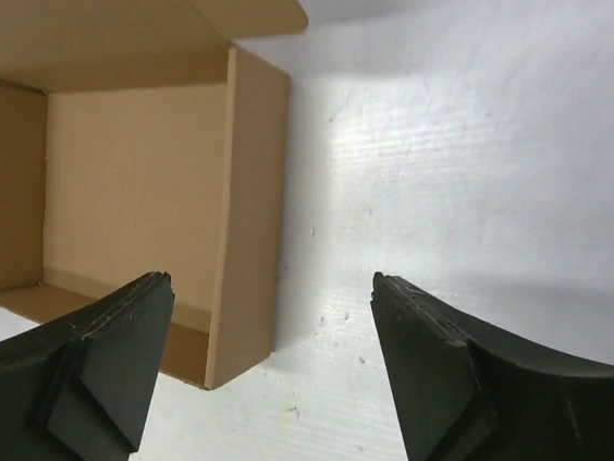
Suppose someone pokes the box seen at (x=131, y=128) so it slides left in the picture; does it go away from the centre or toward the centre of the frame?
away from the centre
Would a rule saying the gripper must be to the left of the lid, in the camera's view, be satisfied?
no
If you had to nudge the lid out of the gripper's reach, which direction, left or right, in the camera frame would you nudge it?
left
